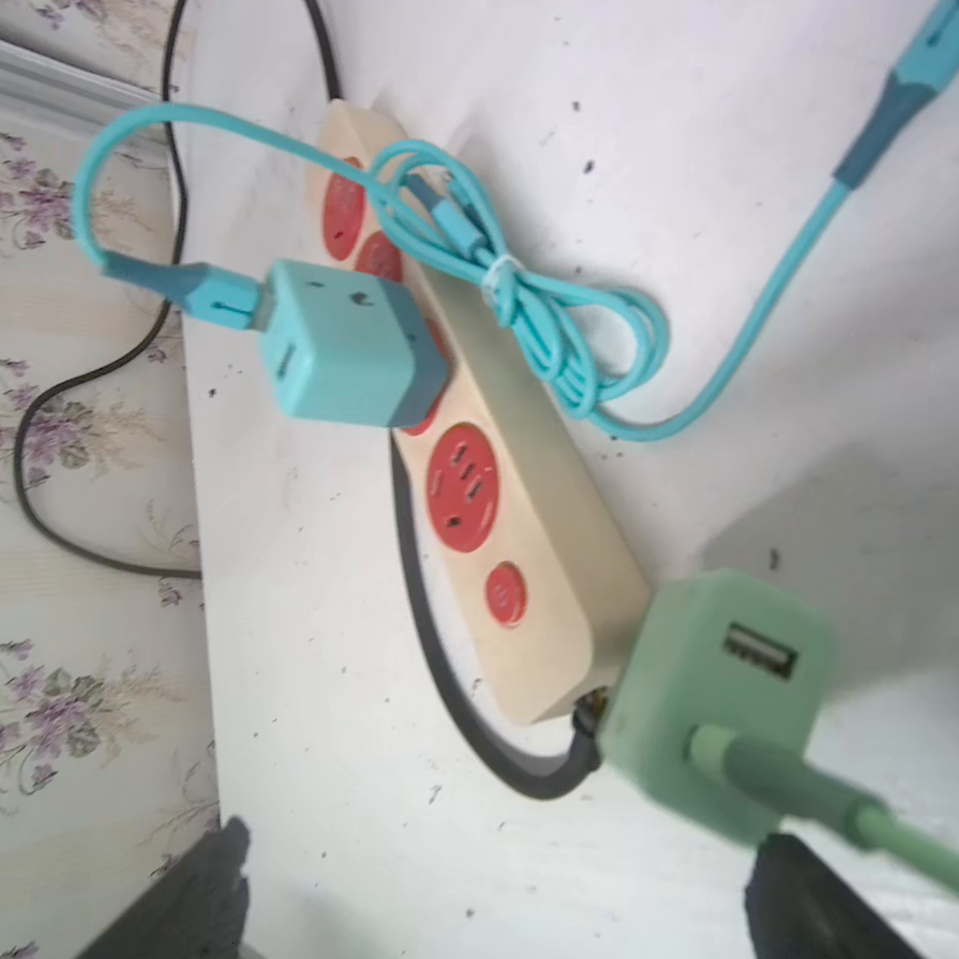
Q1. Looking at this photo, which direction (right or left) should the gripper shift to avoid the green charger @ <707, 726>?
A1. left

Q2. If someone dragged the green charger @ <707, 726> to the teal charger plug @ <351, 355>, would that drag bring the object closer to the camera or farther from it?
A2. farther

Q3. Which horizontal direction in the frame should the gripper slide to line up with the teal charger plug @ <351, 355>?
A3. left

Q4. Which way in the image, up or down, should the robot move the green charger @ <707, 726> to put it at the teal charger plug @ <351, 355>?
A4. up

